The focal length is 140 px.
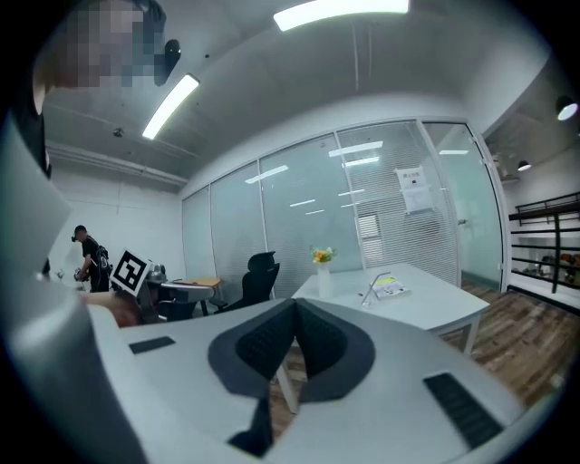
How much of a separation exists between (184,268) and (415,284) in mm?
3594

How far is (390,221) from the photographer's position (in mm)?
1206

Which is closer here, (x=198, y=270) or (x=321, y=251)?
(x=321, y=251)

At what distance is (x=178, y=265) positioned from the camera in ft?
7.666

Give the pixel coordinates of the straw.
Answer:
(372, 289)

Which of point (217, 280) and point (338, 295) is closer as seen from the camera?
point (338, 295)

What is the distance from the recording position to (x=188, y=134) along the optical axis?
2.132 meters

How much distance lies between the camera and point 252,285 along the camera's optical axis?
111.8cm

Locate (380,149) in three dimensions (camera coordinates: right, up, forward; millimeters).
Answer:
(992, 922, 1252)

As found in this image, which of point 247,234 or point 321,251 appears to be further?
point 247,234

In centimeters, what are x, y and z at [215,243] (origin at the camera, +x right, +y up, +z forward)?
(-127.3, -21.1, 207.5)

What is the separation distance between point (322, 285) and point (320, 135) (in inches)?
66.58

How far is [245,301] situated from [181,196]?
117.61 inches

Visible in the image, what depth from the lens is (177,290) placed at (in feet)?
0.612

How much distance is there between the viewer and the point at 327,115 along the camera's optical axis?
4.879 feet

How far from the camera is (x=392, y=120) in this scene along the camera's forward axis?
116.5 centimetres

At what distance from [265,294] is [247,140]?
2.263 m

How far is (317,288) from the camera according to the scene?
1.013m
